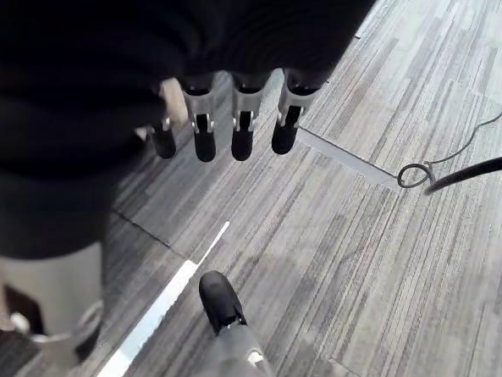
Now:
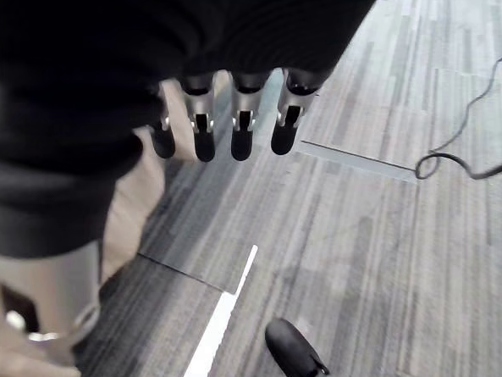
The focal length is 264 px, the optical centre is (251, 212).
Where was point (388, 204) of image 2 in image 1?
on the gripper
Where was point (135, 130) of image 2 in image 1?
[135, 131]
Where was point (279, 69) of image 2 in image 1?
on the gripper
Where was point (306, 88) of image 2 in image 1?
on the gripper
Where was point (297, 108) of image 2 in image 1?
on the gripper
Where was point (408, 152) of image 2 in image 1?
on the gripper
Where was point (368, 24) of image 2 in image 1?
on the gripper
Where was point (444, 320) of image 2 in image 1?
on the gripper
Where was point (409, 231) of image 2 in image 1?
on the gripper
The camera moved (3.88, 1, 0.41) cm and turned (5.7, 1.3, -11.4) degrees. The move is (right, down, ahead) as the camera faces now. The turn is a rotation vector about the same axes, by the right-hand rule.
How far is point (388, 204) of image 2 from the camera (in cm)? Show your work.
Same point in image 1: it moves with the camera, so can't triangulate
Estimated depth ≈ 7.0 cm
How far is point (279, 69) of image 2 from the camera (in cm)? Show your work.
Same point in image 1: it moves with the camera, so can't triangulate
Estimated depth ≈ 7.5 cm
